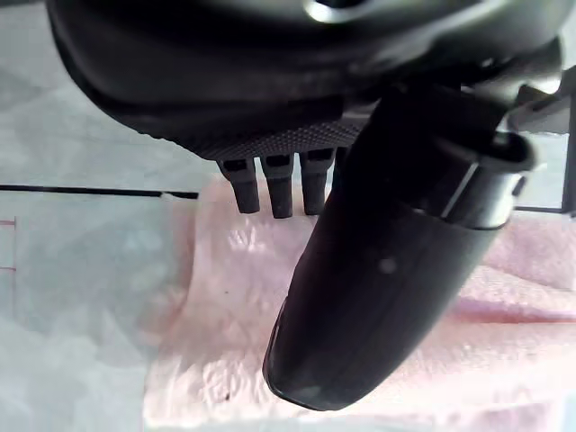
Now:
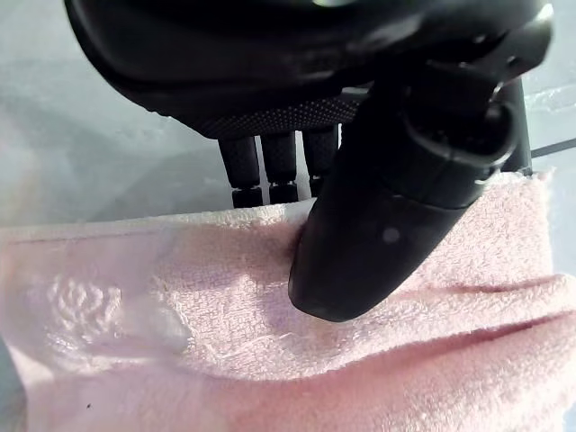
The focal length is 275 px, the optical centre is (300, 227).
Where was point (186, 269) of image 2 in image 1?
hidden
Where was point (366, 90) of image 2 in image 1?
on the gripper
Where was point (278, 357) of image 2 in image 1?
hidden
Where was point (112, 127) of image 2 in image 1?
hidden
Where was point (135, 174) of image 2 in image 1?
hidden
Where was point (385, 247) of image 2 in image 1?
on the gripper
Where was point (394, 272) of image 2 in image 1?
on the gripper
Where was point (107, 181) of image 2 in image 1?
hidden
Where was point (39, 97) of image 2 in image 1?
hidden
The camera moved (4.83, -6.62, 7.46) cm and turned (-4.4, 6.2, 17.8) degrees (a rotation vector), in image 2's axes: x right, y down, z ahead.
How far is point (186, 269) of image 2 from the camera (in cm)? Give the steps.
In image 1: hidden, so can't triangulate
Estimated depth ≈ 10.9 cm
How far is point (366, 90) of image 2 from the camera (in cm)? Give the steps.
In image 1: it moves with the camera, so can't triangulate
Estimated depth ≈ 5.9 cm
